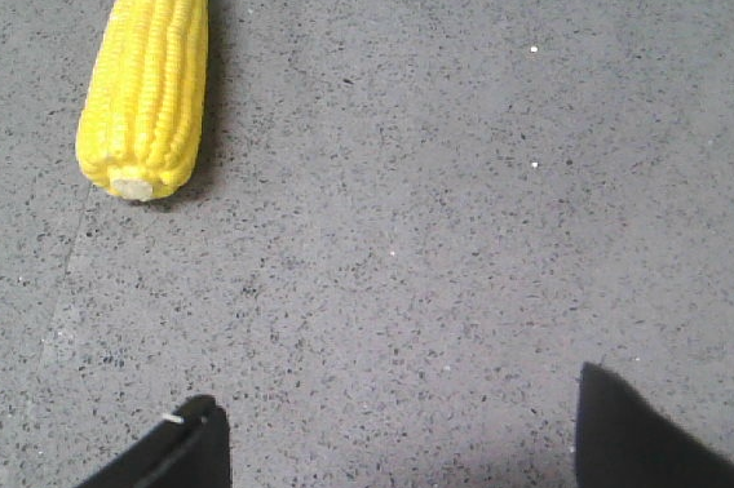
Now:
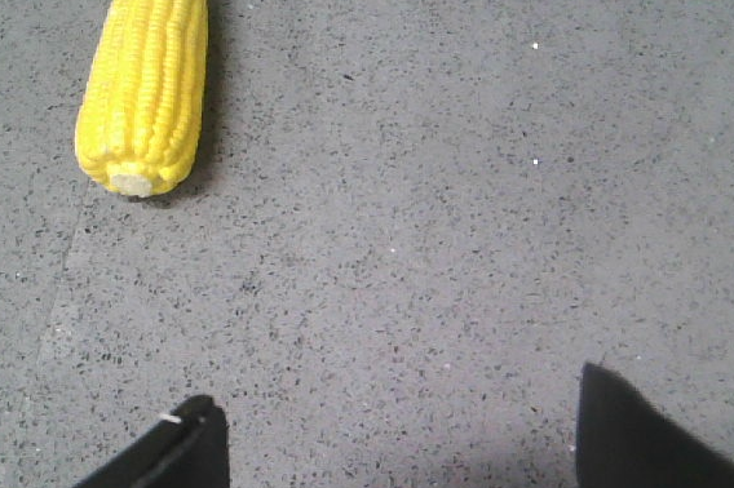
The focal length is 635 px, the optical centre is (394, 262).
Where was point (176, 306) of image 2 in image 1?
[177, 309]
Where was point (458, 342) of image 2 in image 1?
[458, 344]
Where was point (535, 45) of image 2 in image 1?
[534, 49]
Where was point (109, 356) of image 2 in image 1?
[110, 359]
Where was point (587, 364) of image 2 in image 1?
[586, 366]
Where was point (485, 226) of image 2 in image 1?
[484, 229]
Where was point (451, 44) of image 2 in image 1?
[450, 48]
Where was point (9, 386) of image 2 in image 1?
[11, 389]
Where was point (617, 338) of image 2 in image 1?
[615, 340]
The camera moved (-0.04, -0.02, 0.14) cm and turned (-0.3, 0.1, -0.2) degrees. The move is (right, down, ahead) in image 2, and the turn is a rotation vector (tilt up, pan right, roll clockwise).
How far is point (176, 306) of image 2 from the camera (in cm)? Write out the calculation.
In image 1: (177, 309)
Lens distortion: small
Without the rotation = (177, 309) rotated by (0.3, -0.1, 0.2) degrees = (176, 305)
Parallax in y = 305 - 306 = -1 px, too small to triangulate
Depth ~ 27.8 cm
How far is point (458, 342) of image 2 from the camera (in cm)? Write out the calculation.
In image 1: (458, 344)
Lens distortion: small
Without the rotation = (458, 344) rotated by (0.3, -0.1, 0.2) degrees = (457, 341)
Parallax in x = 457 - 458 = -1 px, too small to triangulate
Depth ~ 27.0 cm
